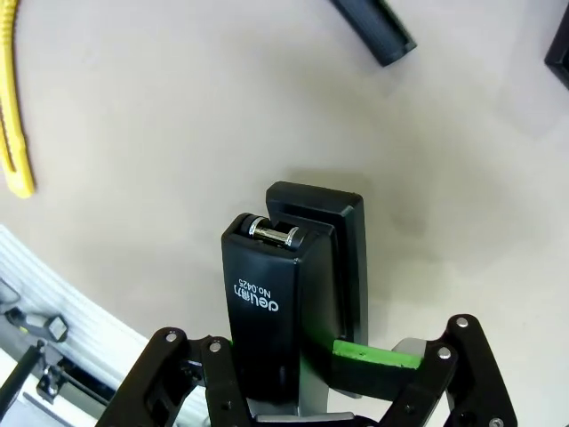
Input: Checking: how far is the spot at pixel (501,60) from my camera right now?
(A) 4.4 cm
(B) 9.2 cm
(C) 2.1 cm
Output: (B) 9.2 cm
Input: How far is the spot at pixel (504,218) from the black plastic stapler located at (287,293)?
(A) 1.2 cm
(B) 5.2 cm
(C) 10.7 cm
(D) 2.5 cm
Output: (C) 10.7 cm
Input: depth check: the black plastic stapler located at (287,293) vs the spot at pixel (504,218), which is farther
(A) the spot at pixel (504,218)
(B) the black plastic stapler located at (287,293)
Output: (A) the spot at pixel (504,218)
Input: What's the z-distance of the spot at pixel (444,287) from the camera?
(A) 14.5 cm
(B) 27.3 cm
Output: (A) 14.5 cm
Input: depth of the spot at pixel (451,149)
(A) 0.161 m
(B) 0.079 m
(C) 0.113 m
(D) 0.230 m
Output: (C) 0.113 m
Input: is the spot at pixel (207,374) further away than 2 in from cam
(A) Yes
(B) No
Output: (A) Yes
